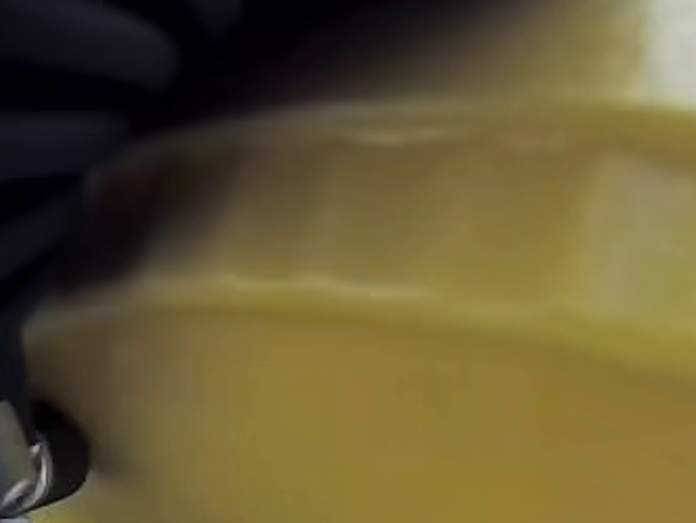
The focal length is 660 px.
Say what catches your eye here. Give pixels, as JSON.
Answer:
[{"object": "yellow dish", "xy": [490, 452]}]

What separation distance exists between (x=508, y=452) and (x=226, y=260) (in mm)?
49

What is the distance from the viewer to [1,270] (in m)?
0.06

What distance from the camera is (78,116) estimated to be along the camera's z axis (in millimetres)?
61

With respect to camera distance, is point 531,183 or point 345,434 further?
point 345,434

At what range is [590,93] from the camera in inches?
2.70

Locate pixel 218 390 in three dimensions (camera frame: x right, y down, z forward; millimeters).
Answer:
(-19, 19, 94)

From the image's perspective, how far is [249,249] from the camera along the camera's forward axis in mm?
69

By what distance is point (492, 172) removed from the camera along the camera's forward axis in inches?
2.76

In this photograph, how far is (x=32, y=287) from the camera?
0.07 m

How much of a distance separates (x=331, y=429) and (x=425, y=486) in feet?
0.06

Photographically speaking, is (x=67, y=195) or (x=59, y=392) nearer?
(x=67, y=195)

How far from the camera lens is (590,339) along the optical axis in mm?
64

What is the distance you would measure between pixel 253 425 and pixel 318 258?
0.147 feet

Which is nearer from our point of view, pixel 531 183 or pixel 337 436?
pixel 531 183

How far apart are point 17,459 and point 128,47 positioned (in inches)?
2.56

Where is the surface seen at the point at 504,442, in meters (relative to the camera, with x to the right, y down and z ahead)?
(0.021, 0.024, 0.091)

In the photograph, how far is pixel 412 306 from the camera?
6.5 centimetres
